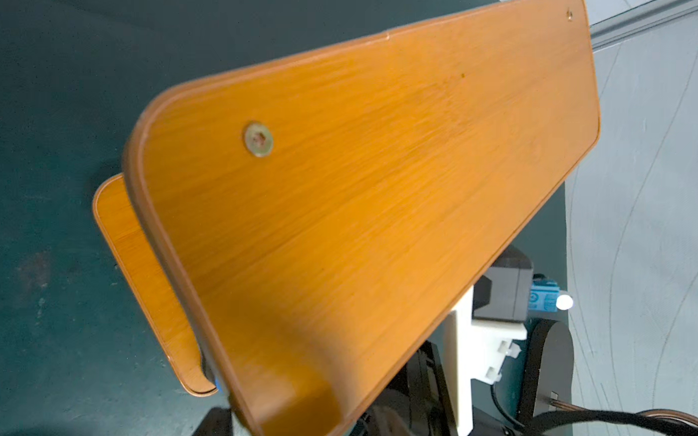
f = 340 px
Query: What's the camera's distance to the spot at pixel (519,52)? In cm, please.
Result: 17.5 cm
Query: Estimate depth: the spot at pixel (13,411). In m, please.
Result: 0.138 m
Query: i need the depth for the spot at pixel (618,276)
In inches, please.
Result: 23.4 in
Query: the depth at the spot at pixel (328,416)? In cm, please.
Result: 8.4 cm
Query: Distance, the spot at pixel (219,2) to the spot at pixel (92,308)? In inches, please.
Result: 7.8 in
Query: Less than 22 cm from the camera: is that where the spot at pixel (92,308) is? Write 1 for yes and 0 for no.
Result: 1
